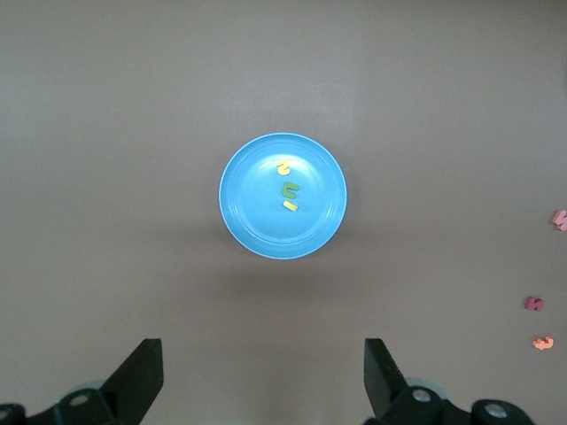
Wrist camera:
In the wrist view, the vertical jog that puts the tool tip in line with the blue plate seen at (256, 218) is 25 mm up.
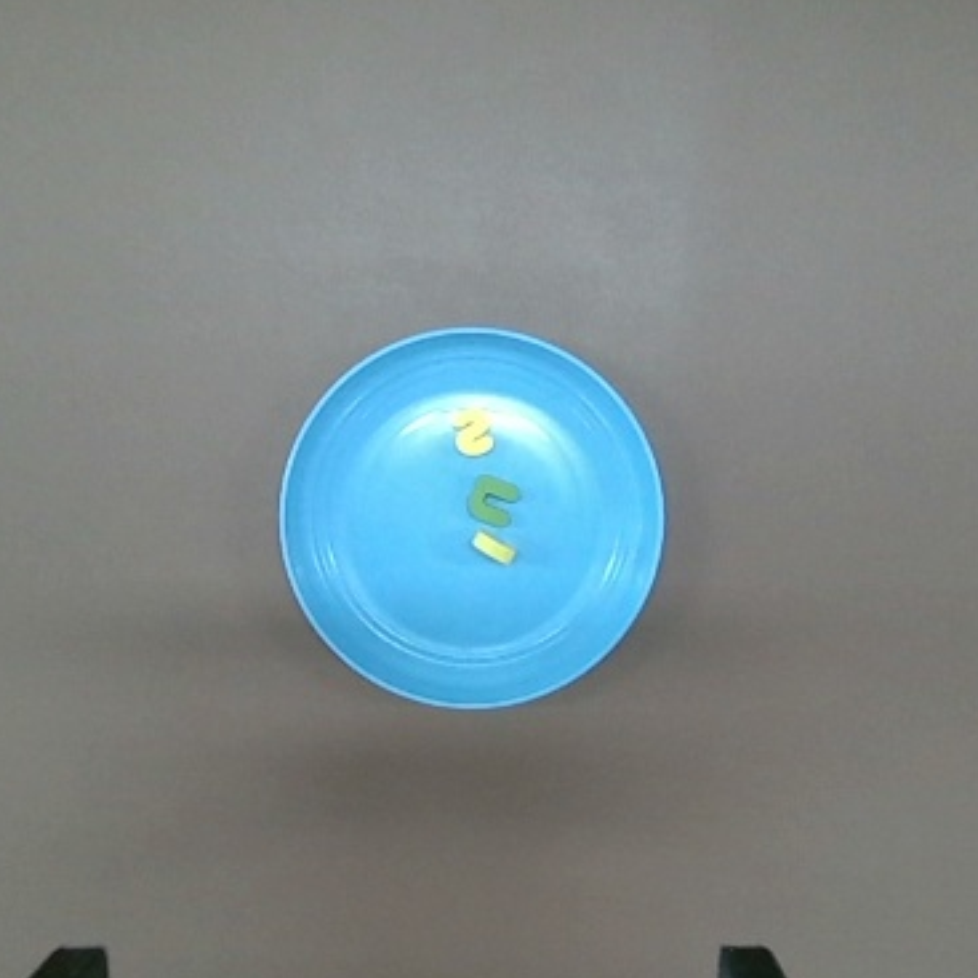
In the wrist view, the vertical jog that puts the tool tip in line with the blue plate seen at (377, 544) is 46 mm up.
